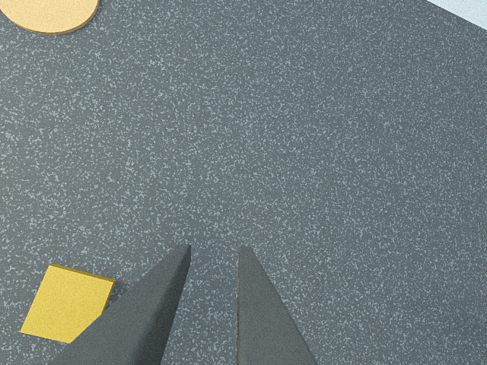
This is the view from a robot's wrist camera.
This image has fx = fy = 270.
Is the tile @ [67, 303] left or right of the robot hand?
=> left
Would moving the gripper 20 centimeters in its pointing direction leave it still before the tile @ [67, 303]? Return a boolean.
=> false
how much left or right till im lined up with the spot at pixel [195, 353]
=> left 3.3 centimeters
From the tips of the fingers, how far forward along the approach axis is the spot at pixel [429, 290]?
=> around 16.3 centimeters
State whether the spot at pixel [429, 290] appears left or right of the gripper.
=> right
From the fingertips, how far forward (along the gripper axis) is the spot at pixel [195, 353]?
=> around 9.4 centimeters
